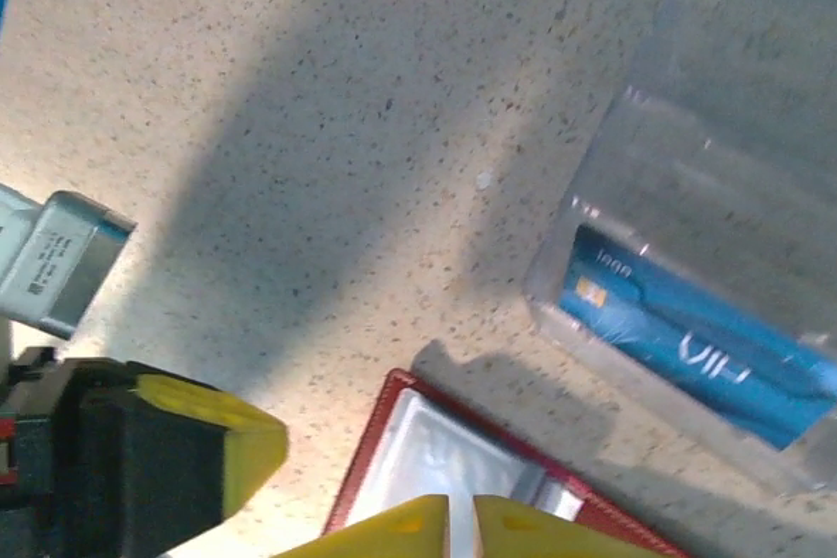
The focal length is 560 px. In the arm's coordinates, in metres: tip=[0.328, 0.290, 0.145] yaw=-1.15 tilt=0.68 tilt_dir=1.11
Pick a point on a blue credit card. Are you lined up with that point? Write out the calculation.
Blue credit card: pixel (703, 343)
Going straight down, the gripper lands at: (617, 421)
Error right in the image ≈ 0.033 m
Error up in the image ≈ 0.029 m
Image right, in the arm's axes = (cos(yaw), sin(yaw)) = (cos(-1.15), sin(-1.15)) = (0.408, -0.913)
Image up, in the arm's axes = (-sin(yaw), cos(yaw)) = (0.913, 0.408)
Move = error right * image right + error up * image up = 0.033 * (0.408, -0.913) + 0.029 * (0.913, 0.408) = (0.040, -0.018) m
New position = tip + move = (0.328, 0.290) + (0.040, -0.018) = (0.368, 0.272) m
Length of the move = sqrt(0.040^2 + (-0.018)^2) = 0.044 m
Lined up (within 0.02 m)? 0.044 >= 0.02, so no
